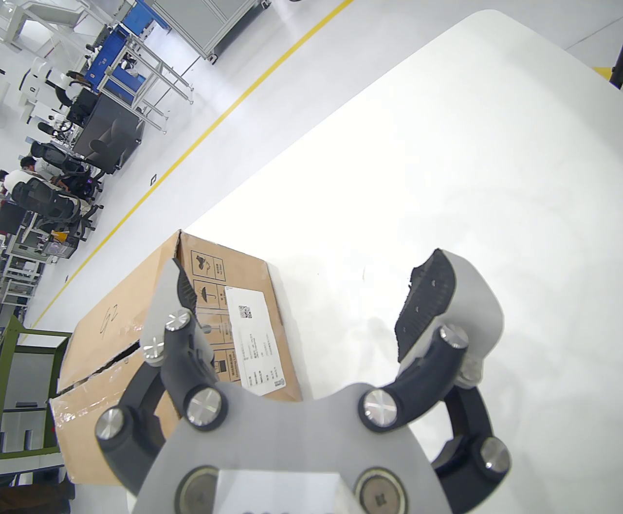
[INFO] the point at (362, 251) distance to camera: 32 centimeters
[INFO] range to the point at (251, 82): 199 centimeters
[INFO] farther item, the point at (95, 128) vs the point at (497, 222): the point at (95, 128)
